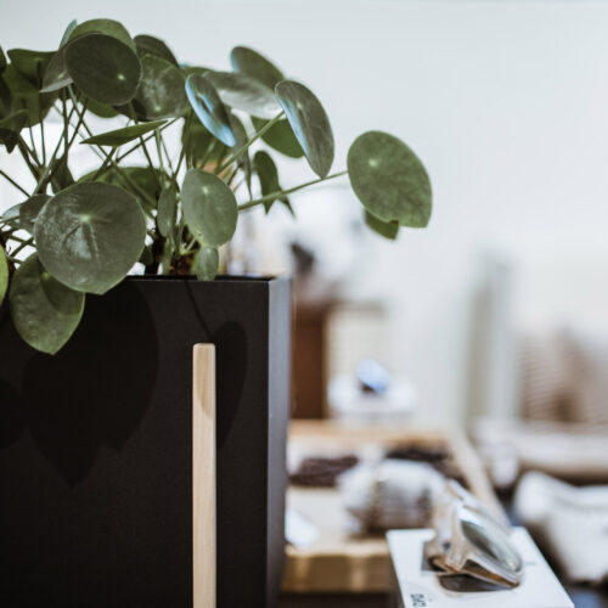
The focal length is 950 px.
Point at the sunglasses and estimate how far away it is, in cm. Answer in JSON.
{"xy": [472, 541], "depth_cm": 91.7}
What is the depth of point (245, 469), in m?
0.863
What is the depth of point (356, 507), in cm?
122.4
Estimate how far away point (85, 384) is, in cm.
85.7
